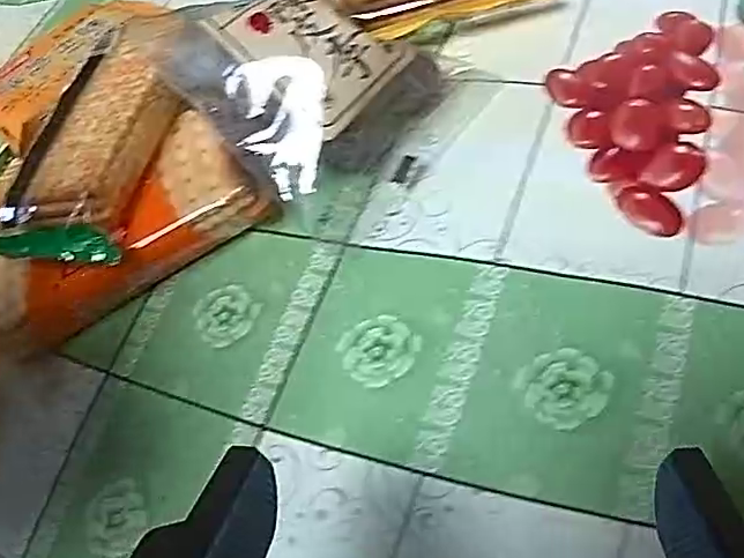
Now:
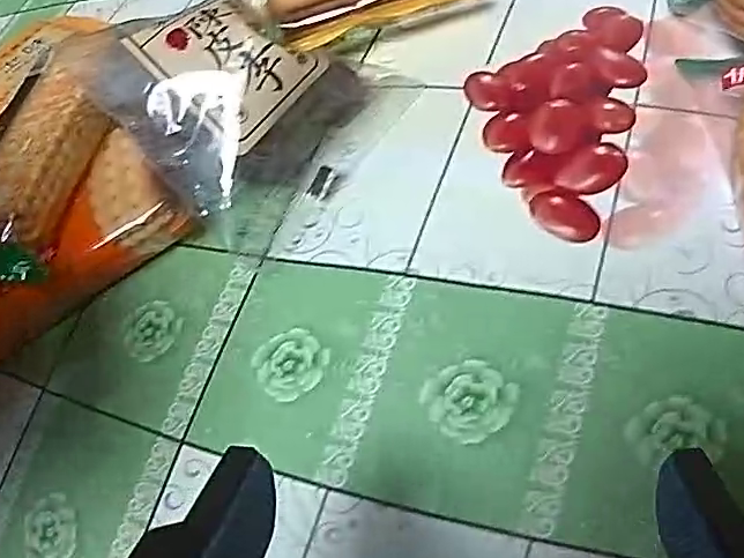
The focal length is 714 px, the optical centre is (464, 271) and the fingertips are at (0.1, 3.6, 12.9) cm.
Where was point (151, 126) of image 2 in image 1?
[233, 108]
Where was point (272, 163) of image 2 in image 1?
[357, 150]
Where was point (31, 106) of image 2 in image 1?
[97, 86]
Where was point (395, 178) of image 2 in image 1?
[478, 170]
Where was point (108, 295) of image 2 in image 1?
[178, 278]
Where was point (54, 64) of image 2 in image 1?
[121, 44]
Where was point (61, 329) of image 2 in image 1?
[127, 312]
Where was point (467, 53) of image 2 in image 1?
[542, 51]
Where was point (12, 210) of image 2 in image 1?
[83, 189]
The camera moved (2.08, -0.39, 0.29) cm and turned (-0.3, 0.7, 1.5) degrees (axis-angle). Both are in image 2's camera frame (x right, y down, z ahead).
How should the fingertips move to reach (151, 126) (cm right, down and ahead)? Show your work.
Same point in image 1: (233, 108)
Lens distortion: too large to triangulate
Estimated depth: about 19.3 cm
Right of the camera: about -9.2 cm
Down from the camera: about -4.3 cm
From the fingertips = (right, down, depth) - fingertips = (-9.2, -4.3, 19.3) - (0.1, 3.6, 12.9) = (-9.3, -7.9, 6.4) cm
Would closing now pinch that exact spot? no
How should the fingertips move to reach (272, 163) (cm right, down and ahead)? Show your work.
Same point in image 1: (357, 150)
Lens distortion: small
Without the rotation = (357, 150) rotated by (0.3, -0.7, -1.5) degrees = (345, 149)
Parallax in x = 345 - 272 = 73 px
Pixels from centre = 345 - 464 = -119 px
Depth = (focal length * move right - pixels from centre * move ahead) / parallax = (714 * 2.08 - (-119) * 0.29) / 73 = (1485.12 - (-34.51)) / 73 = 1519.63 / 73 = 20.8 cm
Right of the camera: about -5.8 cm
Down from the camera: about -3.3 cm
From the fingertips = (right, down, depth) - fingertips = (-5.8, -3.3, 20.8) - (0.1, 3.6, 12.9) = (-5.9, -6.9, 7.9) cm
Would closing now pinch that exact spot? no
